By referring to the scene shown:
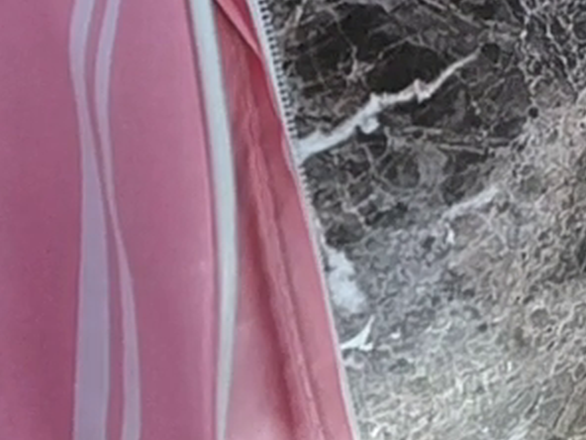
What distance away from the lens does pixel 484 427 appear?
17.8 centimetres

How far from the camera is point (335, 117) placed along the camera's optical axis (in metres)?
0.162

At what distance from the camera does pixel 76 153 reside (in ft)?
0.436

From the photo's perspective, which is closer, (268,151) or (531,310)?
(268,151)

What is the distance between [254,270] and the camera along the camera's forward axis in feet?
0.521

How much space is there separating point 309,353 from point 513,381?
61 mm

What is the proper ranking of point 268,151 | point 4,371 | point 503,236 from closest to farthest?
point 4,371 → point 268,151 → point 503,236

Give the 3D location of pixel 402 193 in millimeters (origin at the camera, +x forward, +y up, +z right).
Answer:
(168, 6, 27)

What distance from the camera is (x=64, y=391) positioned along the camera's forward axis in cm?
13.1

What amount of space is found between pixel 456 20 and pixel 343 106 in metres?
0.041

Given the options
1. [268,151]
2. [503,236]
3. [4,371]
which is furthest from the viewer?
[503,236]

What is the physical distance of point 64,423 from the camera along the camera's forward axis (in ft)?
0.428

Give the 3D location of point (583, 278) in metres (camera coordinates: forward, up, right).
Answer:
(0.186, -0.018, 0.084)

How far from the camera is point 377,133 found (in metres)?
0.165

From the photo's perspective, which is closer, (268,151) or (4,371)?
(4,371)

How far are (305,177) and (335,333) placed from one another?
0.126 feet

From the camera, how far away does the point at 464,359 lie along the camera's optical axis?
0.175 meters

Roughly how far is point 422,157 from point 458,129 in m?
0.013

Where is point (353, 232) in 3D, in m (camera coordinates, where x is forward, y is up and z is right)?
(0.164, -0.003, 0.015)

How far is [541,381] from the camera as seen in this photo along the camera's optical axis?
18.3cm

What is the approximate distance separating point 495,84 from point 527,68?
1.2 centimetres

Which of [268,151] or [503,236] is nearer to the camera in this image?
[268,151]

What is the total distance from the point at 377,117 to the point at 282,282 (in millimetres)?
46
